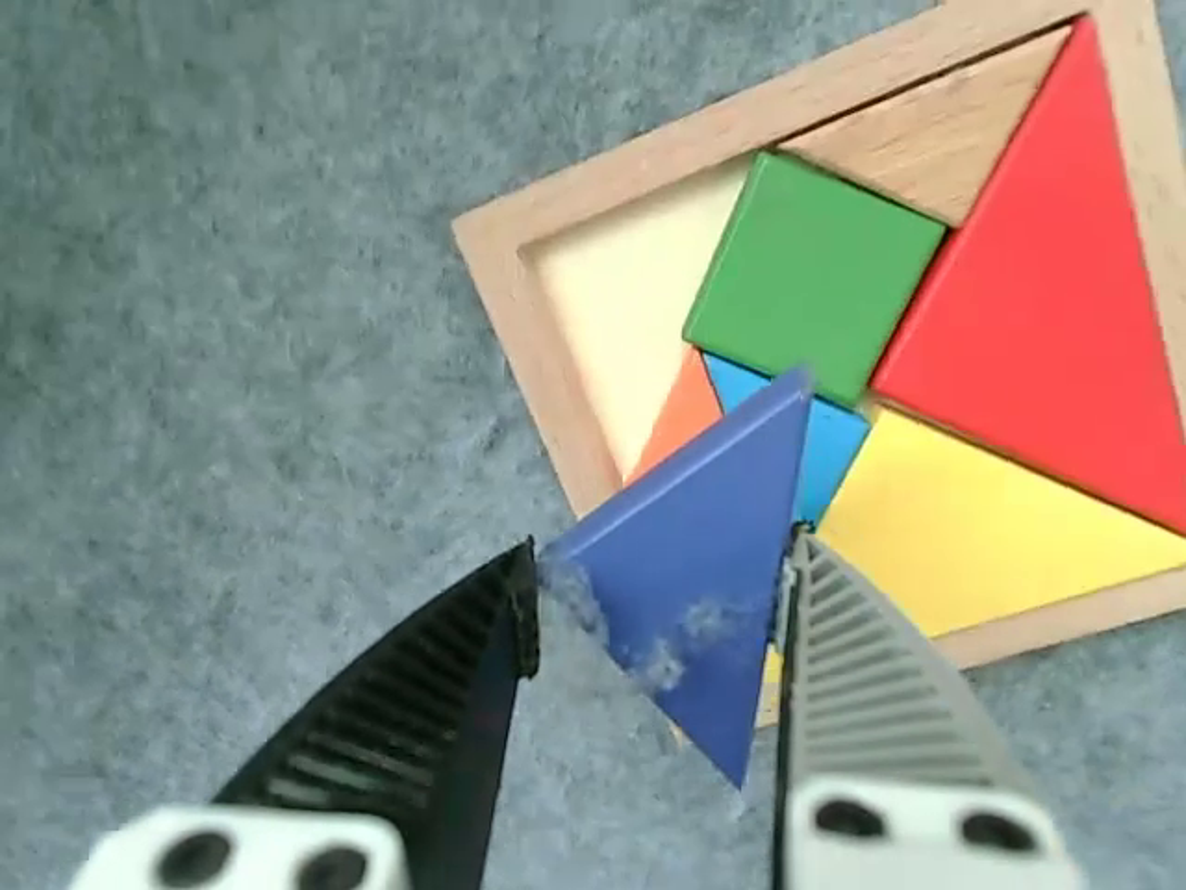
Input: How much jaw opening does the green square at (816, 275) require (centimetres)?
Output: ~3.4 cm
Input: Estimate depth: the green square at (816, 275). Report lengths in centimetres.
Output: ~14.9 cm
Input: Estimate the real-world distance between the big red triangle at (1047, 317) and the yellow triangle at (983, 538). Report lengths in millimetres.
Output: ~43 mm
